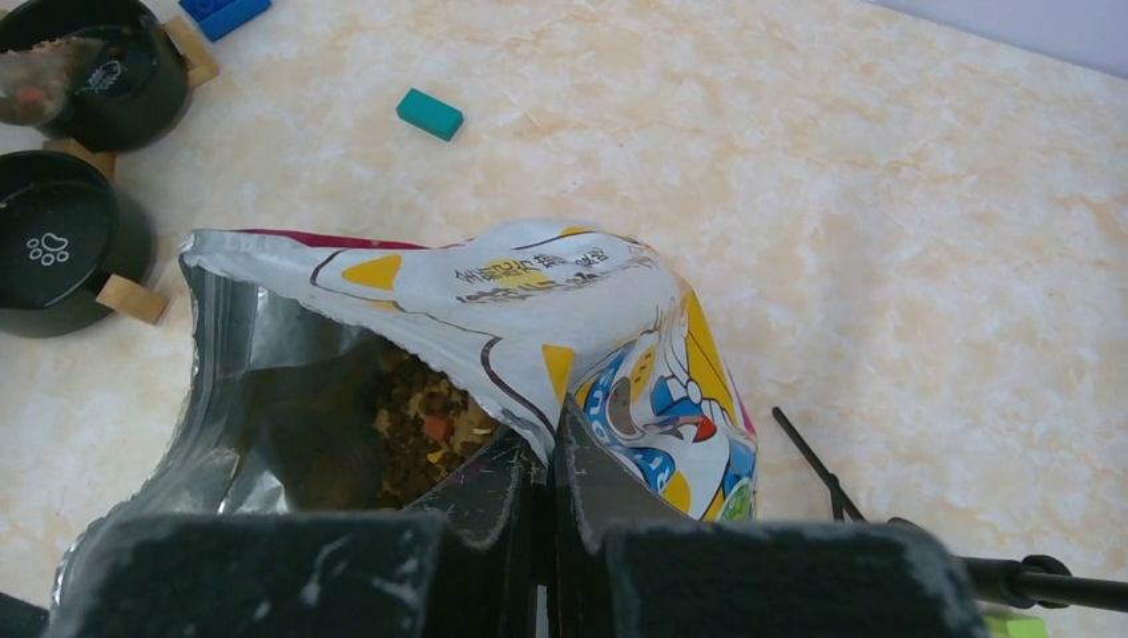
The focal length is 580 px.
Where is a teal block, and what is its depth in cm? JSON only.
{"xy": [421, 109], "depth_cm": 47.5}
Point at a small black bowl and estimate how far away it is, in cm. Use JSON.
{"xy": [76, 235], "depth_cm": 41.2}
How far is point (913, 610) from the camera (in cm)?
3.0
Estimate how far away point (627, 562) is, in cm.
3.2
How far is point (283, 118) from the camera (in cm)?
48.0
